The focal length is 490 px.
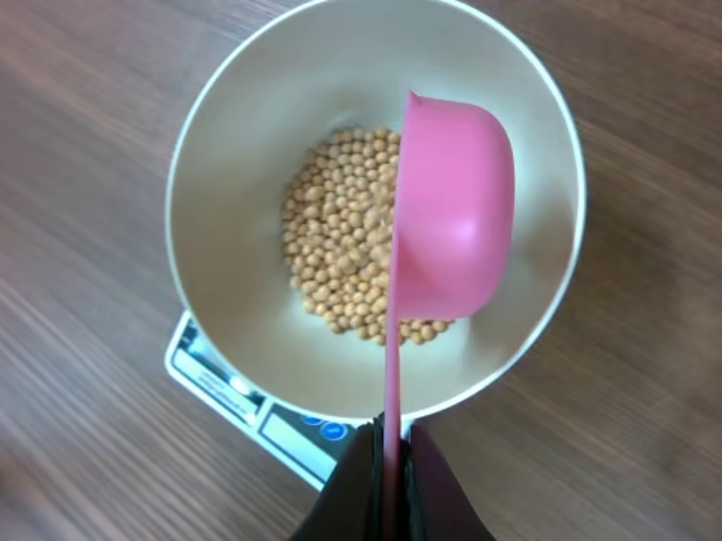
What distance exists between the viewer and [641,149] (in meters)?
0.25

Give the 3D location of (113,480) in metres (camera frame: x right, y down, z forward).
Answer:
(-0.167, 0.142, 0.340)

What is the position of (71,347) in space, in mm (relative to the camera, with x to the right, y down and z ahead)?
(-204, 55, 357)

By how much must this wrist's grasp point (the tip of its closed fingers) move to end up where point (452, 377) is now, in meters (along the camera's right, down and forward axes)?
(0.030, 0.007, 0.094)

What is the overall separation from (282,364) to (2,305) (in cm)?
28.5

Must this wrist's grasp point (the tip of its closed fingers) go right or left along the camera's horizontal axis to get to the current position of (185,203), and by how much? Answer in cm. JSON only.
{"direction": "left", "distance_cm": 8.3}

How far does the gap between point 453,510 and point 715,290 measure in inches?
9.44

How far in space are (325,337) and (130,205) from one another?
19.1 centimetres

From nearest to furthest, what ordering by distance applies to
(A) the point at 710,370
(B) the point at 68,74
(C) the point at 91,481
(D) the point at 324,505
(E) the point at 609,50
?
1. (D) the point at 324,505
2. (A) the point at 710,370
3. (E) the point at 609,50
4. (C) the point at 91,481
5. (B) the point at 68,74

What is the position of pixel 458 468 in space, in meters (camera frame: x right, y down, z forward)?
(0.055, 0.110, 0.269)

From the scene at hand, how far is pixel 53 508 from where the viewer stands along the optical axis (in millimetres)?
356

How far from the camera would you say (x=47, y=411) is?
361 mm

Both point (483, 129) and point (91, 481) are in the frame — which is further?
point (91, 481)

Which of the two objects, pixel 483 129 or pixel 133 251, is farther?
pixel 133 251

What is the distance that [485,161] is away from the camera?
12.9 cm

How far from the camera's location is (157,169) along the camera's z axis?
0.34 meters

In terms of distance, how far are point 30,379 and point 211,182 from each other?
0.25 meters

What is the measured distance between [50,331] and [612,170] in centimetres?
38.7

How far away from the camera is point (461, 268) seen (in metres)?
0.13

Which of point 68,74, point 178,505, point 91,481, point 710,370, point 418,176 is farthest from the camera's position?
point 68,74

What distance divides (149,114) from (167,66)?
3.5 cm

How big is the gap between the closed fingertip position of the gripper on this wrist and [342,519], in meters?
0.04

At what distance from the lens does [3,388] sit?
37.5cm

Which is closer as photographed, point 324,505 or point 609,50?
point 324,505

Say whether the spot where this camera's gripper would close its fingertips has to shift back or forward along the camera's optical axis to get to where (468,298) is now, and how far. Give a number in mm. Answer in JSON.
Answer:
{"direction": "forward", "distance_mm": 42}

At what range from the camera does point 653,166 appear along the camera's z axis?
244 mm

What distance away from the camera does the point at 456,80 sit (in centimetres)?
20.7
